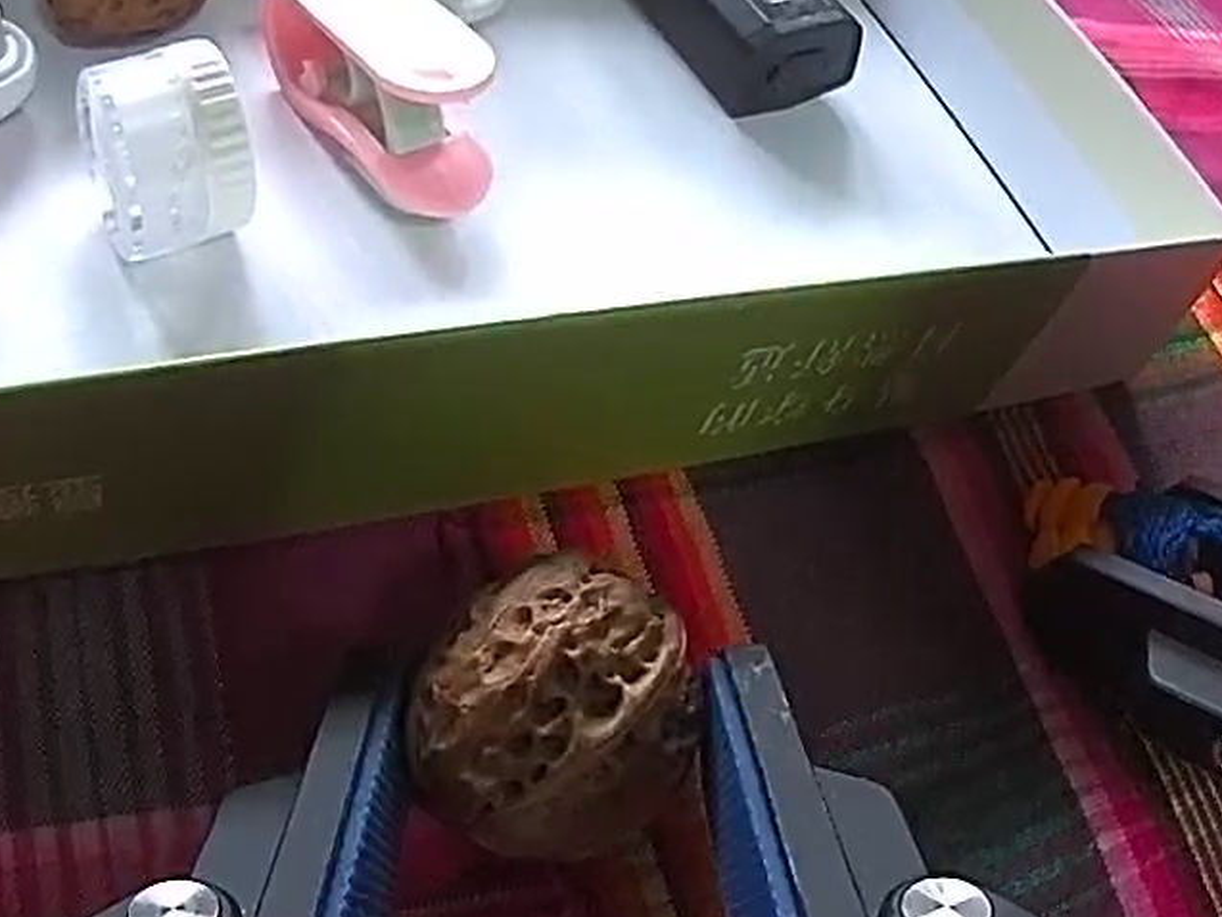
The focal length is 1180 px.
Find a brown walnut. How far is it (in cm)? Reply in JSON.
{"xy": [543, 731], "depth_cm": 10.5}
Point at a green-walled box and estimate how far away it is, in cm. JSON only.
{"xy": [246, 492], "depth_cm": 12.5}
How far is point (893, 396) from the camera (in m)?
0.155
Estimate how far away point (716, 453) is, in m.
0.151
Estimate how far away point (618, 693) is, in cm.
10.8
